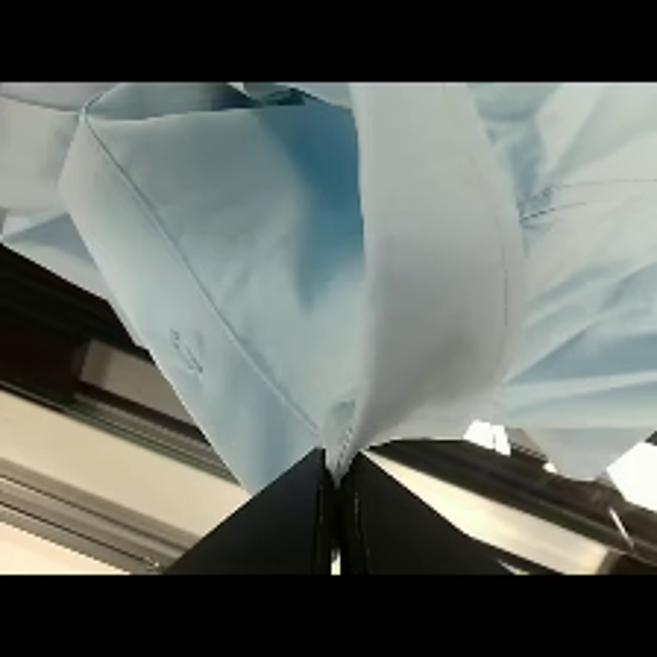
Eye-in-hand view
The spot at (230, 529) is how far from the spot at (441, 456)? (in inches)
approximately 9.8 inches
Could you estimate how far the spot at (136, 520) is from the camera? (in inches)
approximately 14.6 inches
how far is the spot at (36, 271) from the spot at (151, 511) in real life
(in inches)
approximately 5.5 inches
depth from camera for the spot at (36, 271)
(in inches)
approximately 13.4 inches
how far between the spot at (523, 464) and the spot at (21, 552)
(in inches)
approximately 11.1 inches
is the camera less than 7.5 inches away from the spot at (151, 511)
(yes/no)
no
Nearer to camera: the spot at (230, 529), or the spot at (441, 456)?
the spot at (230, 529)
